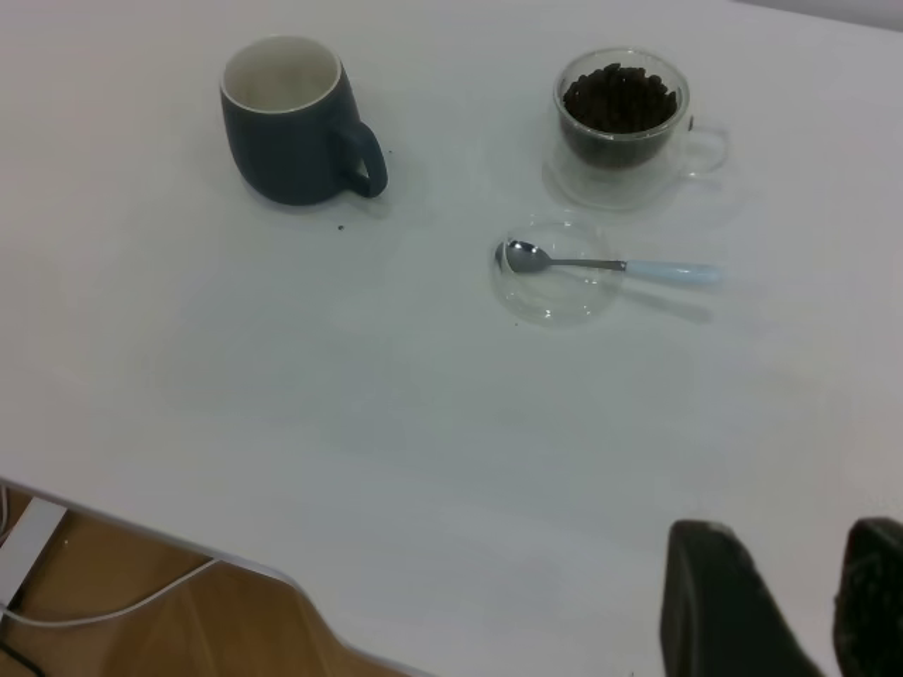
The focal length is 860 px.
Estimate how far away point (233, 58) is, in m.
0.563
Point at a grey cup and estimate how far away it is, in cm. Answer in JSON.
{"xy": [289, 120], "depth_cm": 54.3}
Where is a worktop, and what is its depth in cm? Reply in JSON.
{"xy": [353, 425], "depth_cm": 52.0}
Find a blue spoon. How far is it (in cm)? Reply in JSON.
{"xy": [608, 263], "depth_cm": 57.5}
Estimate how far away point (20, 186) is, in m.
0.631
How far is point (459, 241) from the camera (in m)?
0.589
